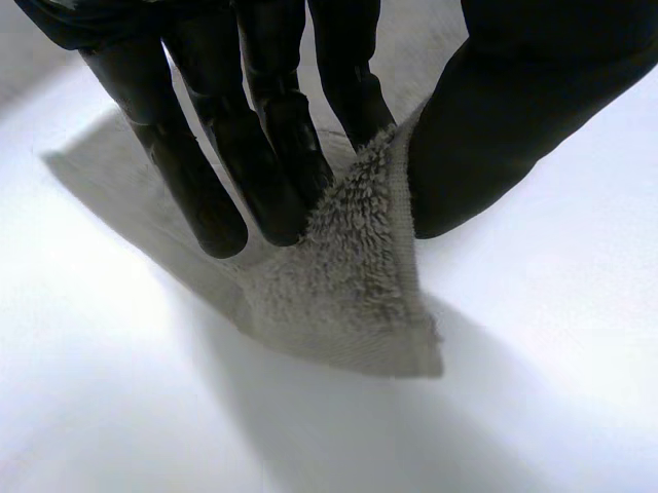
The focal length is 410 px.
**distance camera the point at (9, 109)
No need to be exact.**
The point at (9, 109) sits about 0.54 metres away.

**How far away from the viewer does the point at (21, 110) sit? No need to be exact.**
0.50 metres, roughly.

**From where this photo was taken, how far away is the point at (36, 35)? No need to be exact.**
0.53 metres.

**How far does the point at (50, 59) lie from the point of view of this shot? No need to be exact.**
The point at (50, 59) sits about 0.55 metres away.

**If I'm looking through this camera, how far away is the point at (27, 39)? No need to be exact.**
I'd say 0.53 metres.

